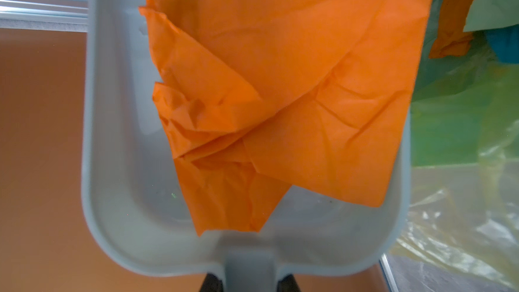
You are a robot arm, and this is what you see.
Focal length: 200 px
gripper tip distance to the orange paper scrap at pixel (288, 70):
0.081 metres
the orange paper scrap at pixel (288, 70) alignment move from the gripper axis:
right 0.016 metres, then up 0.077 metres
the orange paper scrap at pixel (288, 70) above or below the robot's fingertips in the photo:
above
